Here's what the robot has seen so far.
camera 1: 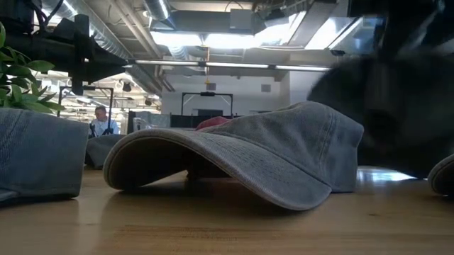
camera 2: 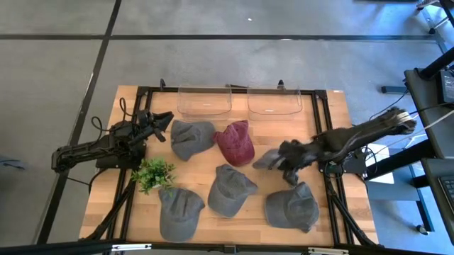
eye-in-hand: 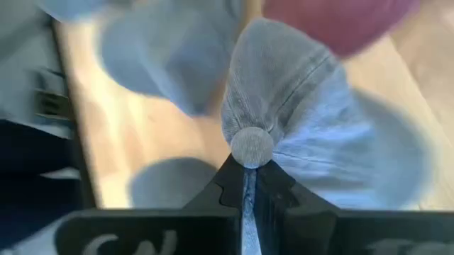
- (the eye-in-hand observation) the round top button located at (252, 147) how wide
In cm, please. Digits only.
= 1.7
